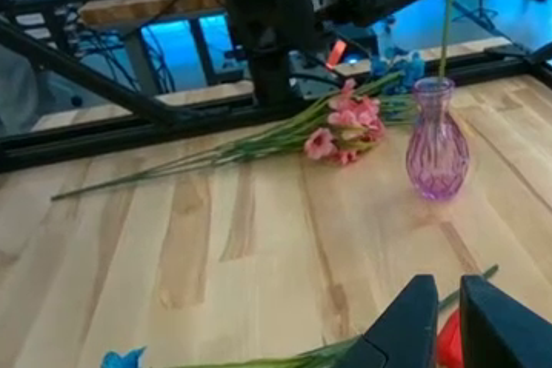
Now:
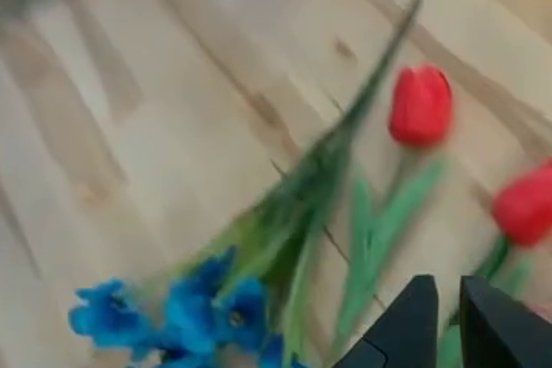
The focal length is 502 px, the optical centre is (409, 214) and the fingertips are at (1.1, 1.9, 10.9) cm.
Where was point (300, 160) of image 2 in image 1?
[343, 341]
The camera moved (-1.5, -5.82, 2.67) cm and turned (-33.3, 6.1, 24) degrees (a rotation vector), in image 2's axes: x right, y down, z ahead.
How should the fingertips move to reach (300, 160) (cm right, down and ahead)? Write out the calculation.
In image 1: (343, 341)
Lens distortion: small
With the camera's turn undone = (343, 341) rotated by (33.3, -6.1, -24) degrees = (283, 77)
Parallax in y = 77 − 160 = -83 px
Pixels from centre = 77 − 214 = -137 px
Depth = (focal length × move down − pixels from centre × move ahead) ÷ parallax = (502 × (-5.82) − (-137) × 2.67) ÷ (-83) = (-2921.64 − (-365.79)) ÷ (-83) = -2555.85 ÷ (-83) = 30.8 cm
Right of the camera = (x − centre x) × depth ÷ focal length = (300 − 409) × 30.8 ÷ 502 = -6.7 cm
Down from the camera = (y − centre y) × depth ÷ focal length = (160 − 214) × 30.8 ÷ 502 = -3.3 cm
From the fingertips = (right, down, depth) − fingertips = (-6.7, -3.3, 30.8) − (1.1, 1.9, 10.9) = (-7.8, -5.2, 19.9) cm
Between the fingers? no
